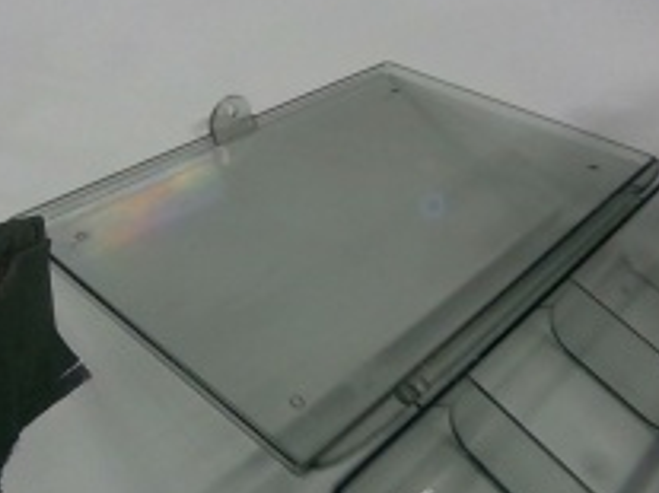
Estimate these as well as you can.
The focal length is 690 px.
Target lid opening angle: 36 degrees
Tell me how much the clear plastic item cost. Can't tell from the photo.
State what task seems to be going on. Opening or closing a clear plastic case.
What's the distance from my viewpoint to the lid at (358,230), in inches? 9.7 inches
Estimate the camera's range to the spot at pixel (323,170). Answer in inches. 10.3 inches
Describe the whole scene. A transparent, grey-tinted plastic case lies open on a pale surface, with its flat lid taking up most of the view. The lid has a small rounded tab with a hole on its far edge and a faint rainbow sheen, and part of a compartmented base shows at the lower right. A dark gripper finger is at the left edge, by a corner of the lid.
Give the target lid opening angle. 36 degrees
Please tell me the depth of the spot at pixel (453,39) as seen from the camera. Answer in inches. 13.9 inches
